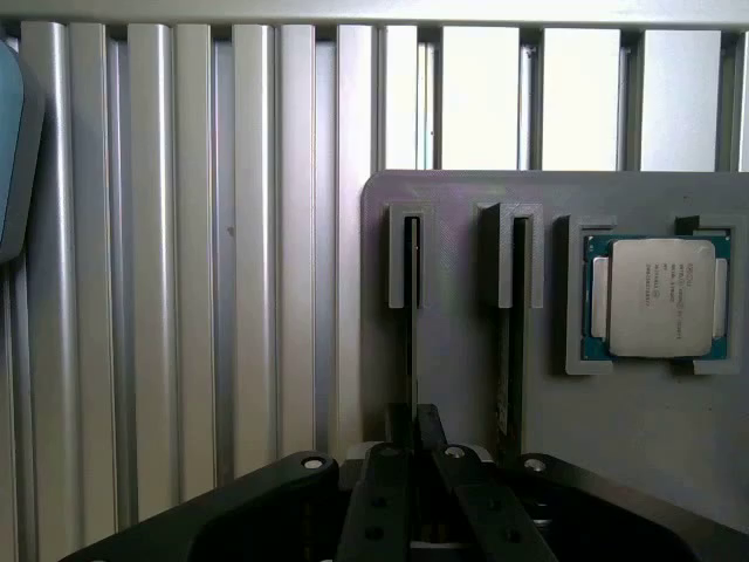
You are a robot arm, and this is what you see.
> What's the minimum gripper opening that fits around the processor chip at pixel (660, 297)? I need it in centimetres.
3.9 centimetres.
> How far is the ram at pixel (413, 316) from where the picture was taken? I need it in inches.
6.0 inches.
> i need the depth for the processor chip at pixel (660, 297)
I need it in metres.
0.161 metres.
